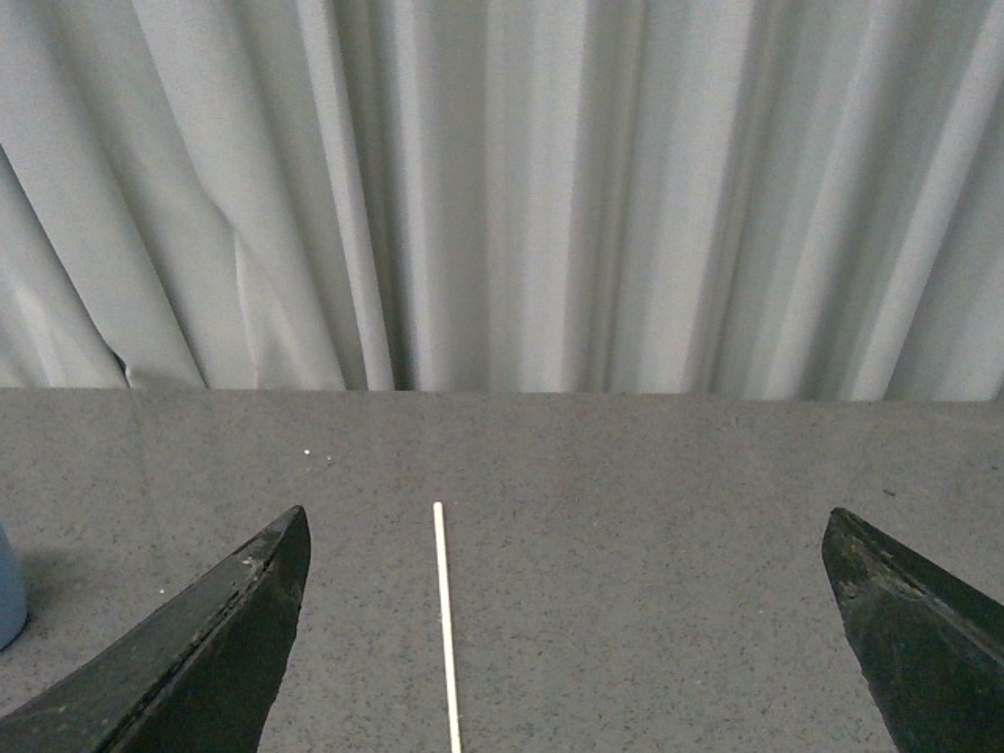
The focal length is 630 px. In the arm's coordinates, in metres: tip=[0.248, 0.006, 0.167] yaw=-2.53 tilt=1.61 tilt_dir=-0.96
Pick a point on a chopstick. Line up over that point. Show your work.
Chopstick: at (446, 626)
Spot straight below the gripper: below the image
Error right in the image ≈ -0.051 m
Error up in the image ≈ 0.216 m
Image right, in the arm's axes = (cos(yaw), sin(yaw)) = (cos(-2.53), sin(-2.53)) = (-0.819, -0.574)
Image up, in the arm's axes = (-sin(yaw), cos(yaw)) = (0.574, -0.819)
Move = error right × image right + error up × image up = -0.051 × (-0.819, -0.574) + 0.216 × (0.574, -0.819) = (0.166, -0.148) m
Target = tip + move = (0.248, 0.006) + (0.166, -0.148) = (0.414, -0.142) m
Length of the move = √(0.166² + (-0.148)²) = 0.222 m
Lined up to begin with (within 0.02 m)? 0.222 ≥ 0.02, so no
